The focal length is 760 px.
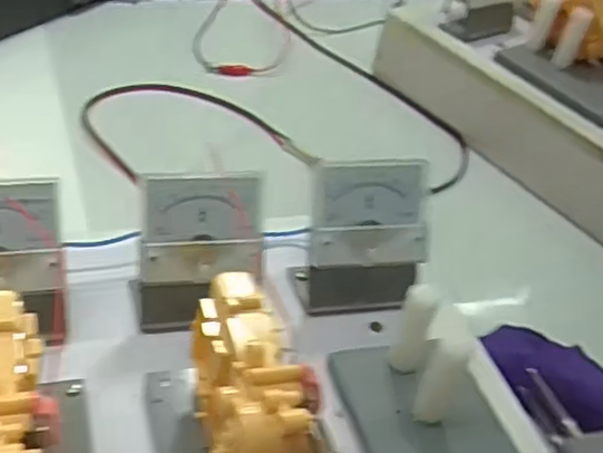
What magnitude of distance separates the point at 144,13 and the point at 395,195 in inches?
19.73

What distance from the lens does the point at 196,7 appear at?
0.846 meters

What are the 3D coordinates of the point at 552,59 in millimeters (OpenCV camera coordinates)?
(210, -141, 681)

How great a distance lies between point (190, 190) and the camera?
37.9cm

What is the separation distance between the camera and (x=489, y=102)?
647 mm

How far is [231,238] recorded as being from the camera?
1.275 ft

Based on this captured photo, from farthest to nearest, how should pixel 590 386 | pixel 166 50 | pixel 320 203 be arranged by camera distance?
1. pixel 166 50
2. pixel 590 386
3. pixel 320 203

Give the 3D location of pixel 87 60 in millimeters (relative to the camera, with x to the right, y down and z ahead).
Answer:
(-206, -160, 717)

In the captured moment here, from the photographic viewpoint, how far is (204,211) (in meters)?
0.383

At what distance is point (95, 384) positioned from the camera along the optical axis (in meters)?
0.362

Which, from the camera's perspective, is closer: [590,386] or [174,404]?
[174,404]

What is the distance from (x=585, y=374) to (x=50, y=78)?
504 millimetres

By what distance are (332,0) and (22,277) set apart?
2.127 feet

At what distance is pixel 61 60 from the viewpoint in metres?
0.709

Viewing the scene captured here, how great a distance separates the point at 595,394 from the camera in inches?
17.61

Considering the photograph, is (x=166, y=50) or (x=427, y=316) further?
(x=166, y=50)

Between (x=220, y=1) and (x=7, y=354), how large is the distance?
663 mm

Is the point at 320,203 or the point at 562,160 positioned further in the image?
the point at 562,160

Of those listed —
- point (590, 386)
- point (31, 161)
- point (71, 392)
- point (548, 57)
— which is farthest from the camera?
point (548, 57)

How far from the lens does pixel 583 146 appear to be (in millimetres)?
600

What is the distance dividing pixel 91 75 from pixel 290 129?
0.642 ft

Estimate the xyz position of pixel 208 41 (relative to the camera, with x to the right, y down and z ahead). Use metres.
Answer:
(-0.096, -0.192, 0.788)

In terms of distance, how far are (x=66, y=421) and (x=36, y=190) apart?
111 mm
